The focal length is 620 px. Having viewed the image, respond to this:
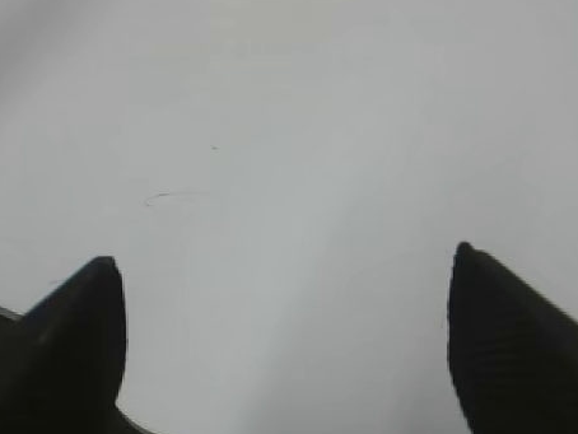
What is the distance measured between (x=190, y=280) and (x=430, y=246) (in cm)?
14.1

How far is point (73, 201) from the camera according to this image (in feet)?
1.24

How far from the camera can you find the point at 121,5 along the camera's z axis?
1.526 feet

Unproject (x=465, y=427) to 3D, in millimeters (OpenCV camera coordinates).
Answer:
(87, 103, 320)

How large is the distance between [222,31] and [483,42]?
0.20m

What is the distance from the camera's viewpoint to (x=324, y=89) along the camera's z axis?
1.415ft

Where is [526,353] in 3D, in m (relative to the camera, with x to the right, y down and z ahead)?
(0.033, 0.019, 0.090)

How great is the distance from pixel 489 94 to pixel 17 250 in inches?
12.67

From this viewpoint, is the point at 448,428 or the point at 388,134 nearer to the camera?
the point at 448,428

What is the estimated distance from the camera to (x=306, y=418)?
0.32 meters

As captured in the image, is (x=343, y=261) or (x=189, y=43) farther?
(x=189, y=43)

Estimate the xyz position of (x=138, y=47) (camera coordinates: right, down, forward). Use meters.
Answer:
(-0.109, -0.122, 0.444)

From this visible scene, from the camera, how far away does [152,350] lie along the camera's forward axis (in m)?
0.33

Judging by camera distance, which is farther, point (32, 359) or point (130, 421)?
point (130, 421)

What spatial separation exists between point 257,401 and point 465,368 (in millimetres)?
223

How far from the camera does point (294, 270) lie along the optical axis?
1.180ft

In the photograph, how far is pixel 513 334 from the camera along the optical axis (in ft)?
0.30

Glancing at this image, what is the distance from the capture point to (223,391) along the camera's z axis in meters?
0.32

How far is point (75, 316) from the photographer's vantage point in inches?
3.82

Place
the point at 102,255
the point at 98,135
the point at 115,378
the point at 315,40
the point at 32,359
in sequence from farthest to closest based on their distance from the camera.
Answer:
1. the point at 315,40
2. the point at 98,135
3. the point at 102,255
4. the point at 115,378
5. the point at 32,359

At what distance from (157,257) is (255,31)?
196 millimetres

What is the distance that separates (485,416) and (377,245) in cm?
26.5

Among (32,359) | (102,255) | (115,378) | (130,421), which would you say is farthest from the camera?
(102,255)
